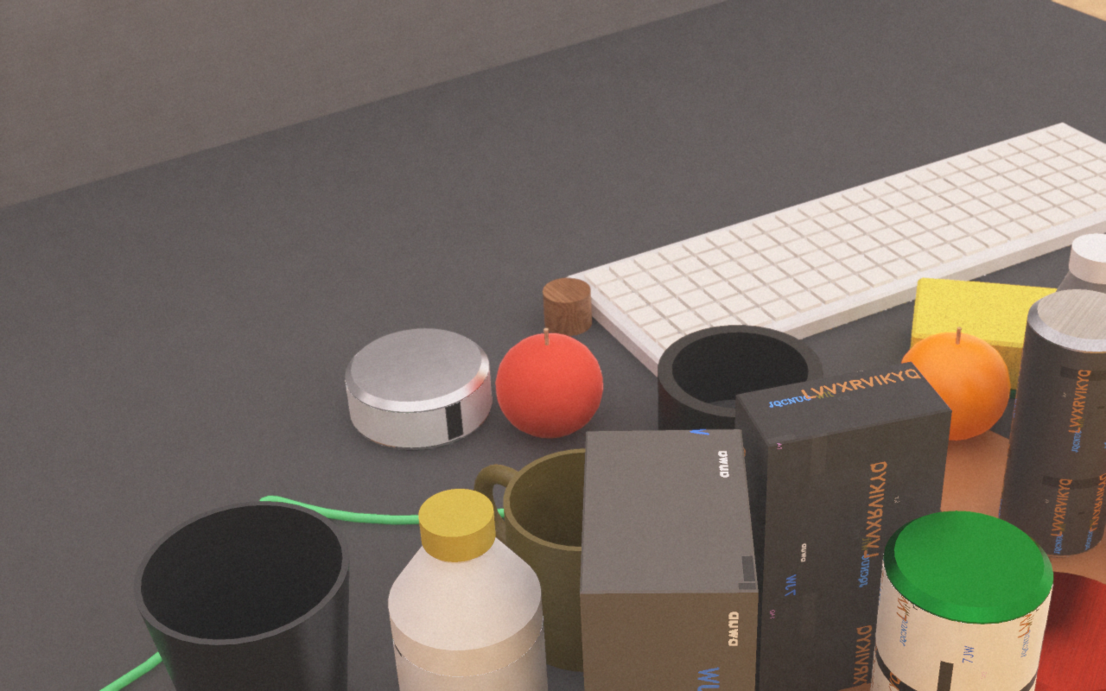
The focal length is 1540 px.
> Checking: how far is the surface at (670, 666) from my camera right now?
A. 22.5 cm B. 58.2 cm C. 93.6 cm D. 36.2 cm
B
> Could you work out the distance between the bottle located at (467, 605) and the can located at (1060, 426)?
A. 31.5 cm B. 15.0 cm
A
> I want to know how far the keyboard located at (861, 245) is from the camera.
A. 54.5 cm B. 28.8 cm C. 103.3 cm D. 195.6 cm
C
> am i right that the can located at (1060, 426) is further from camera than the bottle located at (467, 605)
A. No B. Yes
B
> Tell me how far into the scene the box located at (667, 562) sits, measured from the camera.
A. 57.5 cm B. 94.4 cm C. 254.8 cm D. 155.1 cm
A
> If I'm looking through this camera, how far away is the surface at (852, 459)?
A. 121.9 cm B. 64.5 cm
B
